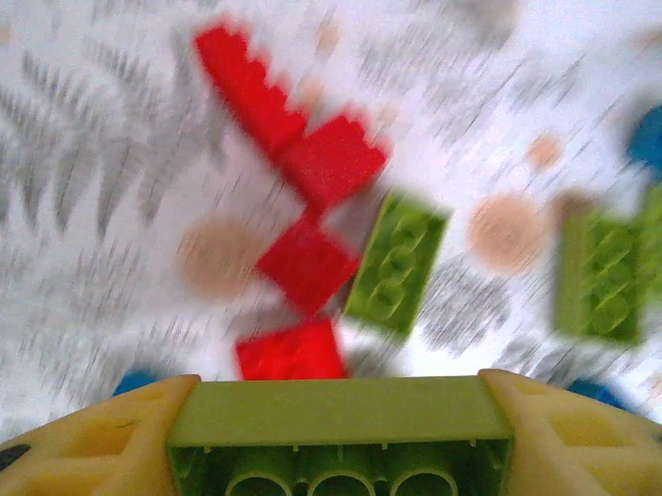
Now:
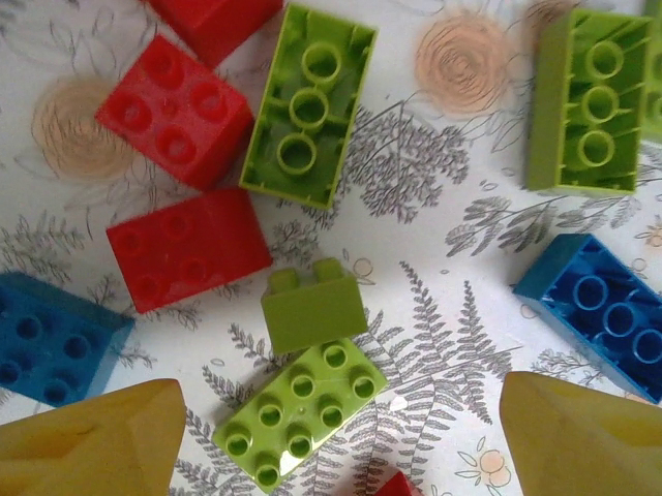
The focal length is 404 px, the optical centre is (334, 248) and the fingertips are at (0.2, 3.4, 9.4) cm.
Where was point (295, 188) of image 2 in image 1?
[382, 321]
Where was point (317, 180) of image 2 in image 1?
[397, 317]
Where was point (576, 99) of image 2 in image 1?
[590, 277]
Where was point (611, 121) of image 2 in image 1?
[617, 296]
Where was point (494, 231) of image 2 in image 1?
[529, 366]
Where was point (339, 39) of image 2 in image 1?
[421, 219]
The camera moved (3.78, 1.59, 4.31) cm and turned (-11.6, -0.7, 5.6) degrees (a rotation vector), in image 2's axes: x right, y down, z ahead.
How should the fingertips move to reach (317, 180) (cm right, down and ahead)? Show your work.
Match in image 1: (397, 317)
Lens distortion: small
Without the rotation = (397, 317) rotated by (11.6, 0.7, -5.6) degrees = (404, 228)
Shift in x = 404 - 317 = 87 px
Pixels from centre = 404 - 334 = 70 px
Depth = (focal length * move right - pixels from centre * move ahead) / shift = (404 * 3.78 - 70 * 4.31) / 87 = (1527.12 - 301.7) / 87 = 1225.42 / 87 = 14.1 cm
Right of the camera = (x - centre x) * depth / focal length = (317 - 334) * 14.1 / 404 = -0.6 cm
Down from the camera = (y - centre y) * depth / focal length = (180 - 248) * 14.1 / 404 = -2.4 cm
Offset = (right, down, depth) - fingertips = (-0.6, -2.4, 14.1) - (0.2, 3.4, 9.4) = (-0.8, -5.8, 4.7) cm
Is that point where the fingertips would close? no
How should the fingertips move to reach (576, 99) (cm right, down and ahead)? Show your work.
Match in image 1: (590, 277)
Lens distortion: small
Without the rotation = (590, 277) rotated by (11.6, 0.7, -5.6) degrees = (598, 169)
Shift in y = 169 - 99 = 70 px
Pixels from centre = 169 - 248 = -79 px
Depth = (focal length * move down - pixels from centre * move ahead) / shift = (404 * 1.59 - (-79) * 4.31) / 70 = (642.36 - (-340.49)) / 70 = 982.85 / 70 = 14.0 cm
Right of the camera = (x - centre x) * depth / focal length = (576 - 334) * 14.0 / 404 = 8.4 cm
Down from the camera = (y - centre y) * depth / focal length = (99 - 248) * 14.0 / 404 = -5.2 cm
Offset = (right, down, depth) - fingertips = (8.4, -5.2, 14.0) - (0.2, 3.4, 9.4) = (8.2, -8.6, 4.6) cm
Is that point where the fingertips would close? no
